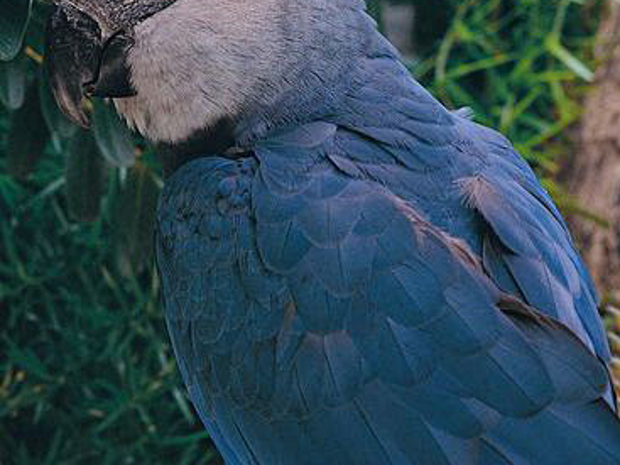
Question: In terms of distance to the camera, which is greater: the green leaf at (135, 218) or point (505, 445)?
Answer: green leaf at (135, 218)

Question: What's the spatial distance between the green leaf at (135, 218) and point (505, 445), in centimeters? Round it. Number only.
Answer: 16

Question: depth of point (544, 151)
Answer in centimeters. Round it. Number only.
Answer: 71

